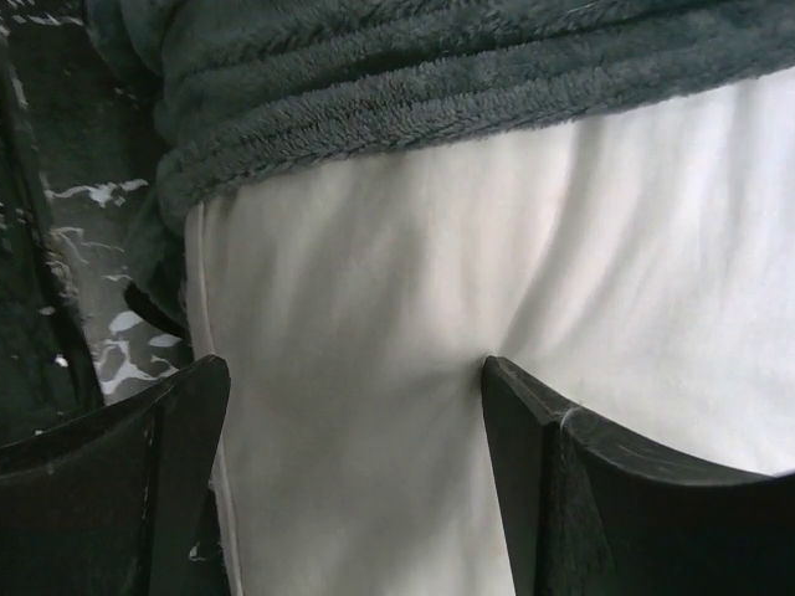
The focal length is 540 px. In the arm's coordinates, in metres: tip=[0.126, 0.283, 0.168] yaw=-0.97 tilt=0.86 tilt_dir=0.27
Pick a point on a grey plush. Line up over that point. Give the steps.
Grey plush: at (311, 81)
Going straight down, the gripper lands at: (351, 367)
Offset right in the image: about -0.011 m
Offset up in the image: about 0.076 m
Image right, in the arm's axes = (cos(yaw), sin(yaw)) = (cos(-0.97), sin(-0.97)) = (0.565, -0.825)
Image up, in the arm's axes = (-sin(yaw), cos(yaw)) = (0.825, 0.565)
Move = offset right * image right + offset up * image up = -0.011 * (0.565, -0.825) + 0.076 * (0.825, 0.565) = (0.056, 0.052) m
Goal = tip + move = (0.126, 0.283) + (0.056, 0.052) = (0.182, 0.335) m
Length of the move = sqrt(0.056^2 + 0.052^2) = 0.076 m
Lined up before moving (within 0.02 m)? 0.076 >= 0.02, so no
